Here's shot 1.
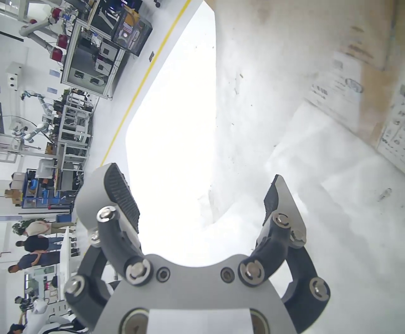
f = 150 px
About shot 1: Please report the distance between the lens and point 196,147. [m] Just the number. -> 0.264
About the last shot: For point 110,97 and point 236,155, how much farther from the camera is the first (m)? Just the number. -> 2.828
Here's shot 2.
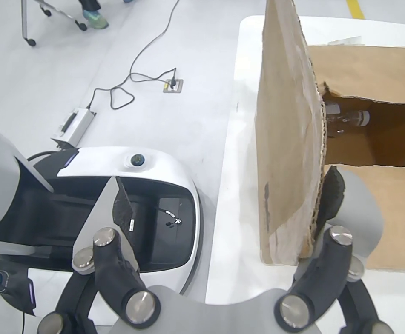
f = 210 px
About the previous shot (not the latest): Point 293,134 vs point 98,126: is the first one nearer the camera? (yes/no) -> yes
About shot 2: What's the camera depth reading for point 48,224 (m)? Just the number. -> 0.651
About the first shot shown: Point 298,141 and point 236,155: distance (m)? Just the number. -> 0.074
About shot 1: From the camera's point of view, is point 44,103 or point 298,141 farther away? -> point 44,103
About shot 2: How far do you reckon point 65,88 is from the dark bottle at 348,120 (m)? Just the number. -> 1.636
